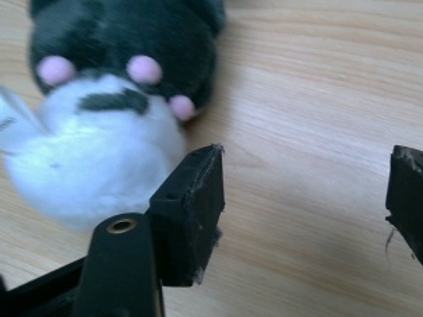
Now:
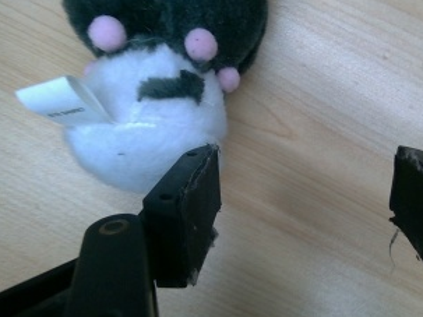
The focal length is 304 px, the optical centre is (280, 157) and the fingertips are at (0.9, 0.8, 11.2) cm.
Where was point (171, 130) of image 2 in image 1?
[108, 137]
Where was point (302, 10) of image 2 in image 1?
[254, 56]
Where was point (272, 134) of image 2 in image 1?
[242, 167]
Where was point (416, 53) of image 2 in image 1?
[371, 70]
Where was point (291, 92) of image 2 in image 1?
[253, 124]
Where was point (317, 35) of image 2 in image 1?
[272, 73]
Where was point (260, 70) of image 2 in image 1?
[222, 110]
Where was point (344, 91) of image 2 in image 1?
[308, 114]
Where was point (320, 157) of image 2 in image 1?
[296, 180]
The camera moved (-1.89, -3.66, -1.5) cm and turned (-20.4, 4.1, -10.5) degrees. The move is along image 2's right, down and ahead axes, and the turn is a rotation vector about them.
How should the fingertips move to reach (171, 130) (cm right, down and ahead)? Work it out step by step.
Match in image 1: (108, 137)
Lens distortion: small
With the camera's turn undone = (108, 137) rotated by (20.4, -4.1, 10.5) degrees = (74, -23)
Shift in y = -23 - 130 = -153 px
Pixels from centre = -23 - 157 = -180 px
Depth = (focal length * move down - pixels from centre * move ahead) / shift = (304 * (-3.66) - (-180) * (-1.5)) / (-153) = (-1112.64 - 270) / (-153) = -1382.64 / (-153) = 9.0 cm
Right of the camera = (x - centre x) * depth / focal length = (171 - 280) * 9.0 / 304 = -3.2 cm
Down from the camera = (y - centre y) * depth / focal length = (130 - 157) * 9.0 / 304 = -0.8 cm
Offset = (right, down, depth) - fingertips = (-3.2, -0.8, 9.0) - (0.9, 0.8, 11.2) = (-4.1, -1.6, -2.2) cm
Is that point where the fingertips would close? no
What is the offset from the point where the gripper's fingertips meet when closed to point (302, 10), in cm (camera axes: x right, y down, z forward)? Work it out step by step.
Match in image 1: (254, 56)
Lens distortion: small
With the camera's turn undone = (254, 56) rotated by (20.4, -4.1, 10.5) degrees = (258, -95)
Shift in y = -95 - 10 = -105 px
Pixels from centre = -95 - 157 = -252 px
Depth = (focal length * move down - pixels from centre * move ahead) / shift = (304 * (-3.66) - (-252) * (-1.5)) / (-105) = (-1112.64 - 378) / (-105) = -1490.64 / (-105) = 14.2 cm
Right of the camera = (x - centre x) * depth / focal length = (302 - 280) * 14.2 / 304 = 1.0 cm
Down from the camera = (y - centre y) * depth / focal length = (10 - 157) * 14.2 / 304 = -6.9 cm
Offset = (right, down, depth) - fingertips = (1.0, -6.9, 14.2) - (0.9, 0.8, 11.2) = (0.1, -7.7, 3.0) cm
Is that point where the fingertips would close? no
